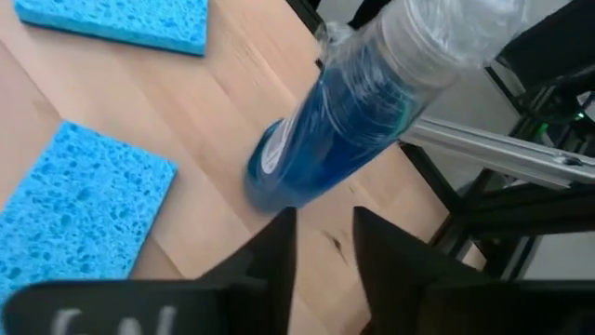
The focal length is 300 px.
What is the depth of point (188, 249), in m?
0.178
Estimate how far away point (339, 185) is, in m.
0.231
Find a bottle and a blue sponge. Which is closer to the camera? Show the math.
Bottle: at (395, 64), depth ≈ 8.6 cm
Blue sponge: at (158, 23), depth ≈ 19.6 cm
Depths: 8.6 < 19.6
Answer: bottle
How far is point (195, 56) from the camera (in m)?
0.216
